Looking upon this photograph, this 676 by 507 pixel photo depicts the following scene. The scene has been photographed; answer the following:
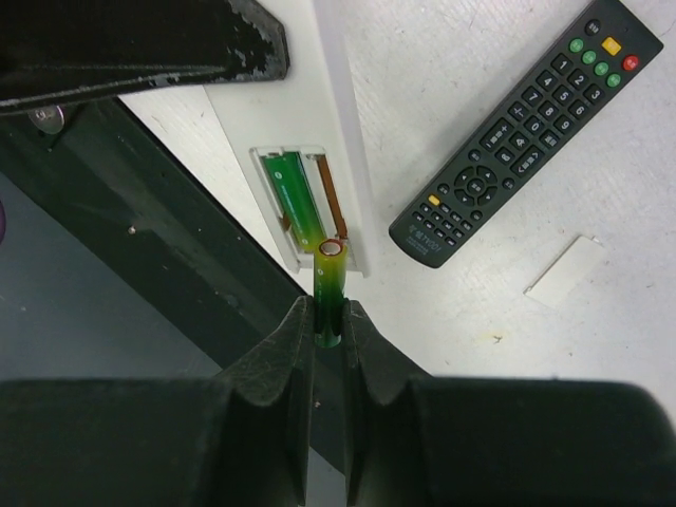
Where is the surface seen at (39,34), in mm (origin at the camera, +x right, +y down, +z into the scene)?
(-67, -49, 93)

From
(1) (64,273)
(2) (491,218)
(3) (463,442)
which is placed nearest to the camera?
(3) (463,442)

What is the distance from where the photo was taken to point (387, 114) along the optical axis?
0.277 m

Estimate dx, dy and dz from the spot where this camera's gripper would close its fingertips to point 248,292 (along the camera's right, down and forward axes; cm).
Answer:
(-7.5, 1.7, 22.2)

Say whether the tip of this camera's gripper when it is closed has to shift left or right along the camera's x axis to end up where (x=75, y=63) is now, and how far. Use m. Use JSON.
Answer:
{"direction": "left", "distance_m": 0.059}

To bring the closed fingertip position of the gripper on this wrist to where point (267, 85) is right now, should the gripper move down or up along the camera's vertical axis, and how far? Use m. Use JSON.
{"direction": "up", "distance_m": 0.059}

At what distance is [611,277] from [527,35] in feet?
0.603

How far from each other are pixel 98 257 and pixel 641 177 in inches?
17.21

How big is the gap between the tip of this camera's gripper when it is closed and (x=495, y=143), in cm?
16.8

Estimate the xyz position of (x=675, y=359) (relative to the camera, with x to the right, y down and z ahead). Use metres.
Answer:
(0.272, 0.086, 0.330)

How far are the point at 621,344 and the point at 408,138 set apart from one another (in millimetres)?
242

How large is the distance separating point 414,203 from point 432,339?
5.53 inches

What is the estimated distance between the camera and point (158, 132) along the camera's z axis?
31.3 centimetres

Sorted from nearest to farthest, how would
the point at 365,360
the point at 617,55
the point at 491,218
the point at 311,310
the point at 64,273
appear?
1. the point at 365,360
2. the point at 311,310
3. the point at 617,55
4. the point at 491,218
5. the point at 64,273

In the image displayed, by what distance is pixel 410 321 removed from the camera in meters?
0.357

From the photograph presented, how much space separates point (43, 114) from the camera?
0.314 metres

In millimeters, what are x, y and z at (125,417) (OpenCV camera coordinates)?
(-16, 13, 31)

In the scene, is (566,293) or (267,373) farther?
(566,293)

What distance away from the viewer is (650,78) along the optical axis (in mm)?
241

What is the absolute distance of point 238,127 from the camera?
11.4 cm

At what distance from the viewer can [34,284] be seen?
0.415 metres

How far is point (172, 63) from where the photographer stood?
0.094 m

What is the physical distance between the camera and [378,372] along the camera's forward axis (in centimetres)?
7.9

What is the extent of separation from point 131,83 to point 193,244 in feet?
0.888

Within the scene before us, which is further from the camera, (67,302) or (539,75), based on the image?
(67,302)

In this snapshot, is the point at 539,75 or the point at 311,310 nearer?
the point at 311,310
